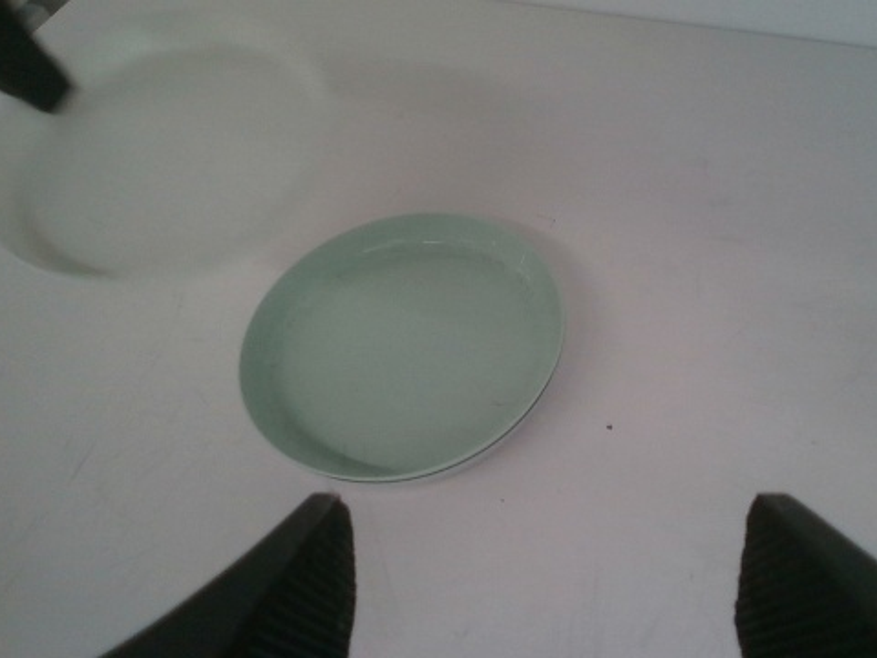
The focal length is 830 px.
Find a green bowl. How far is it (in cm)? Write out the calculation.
Location: (406, 348)
Edges: (255, 421), (549, 274)
Apparent size = √((549 − 255)² + (421 − 274)²) = 329 px
Real size ≈ 18.5 cm
Distance from the camera = focal length × real size / apparent size = 830 × 18.5 / 329 = 46.7 cm
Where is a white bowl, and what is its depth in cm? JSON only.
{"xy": [150, 165], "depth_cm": 59.5}
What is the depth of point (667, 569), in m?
0.395
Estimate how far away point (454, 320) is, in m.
0.492
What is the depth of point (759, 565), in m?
0.109
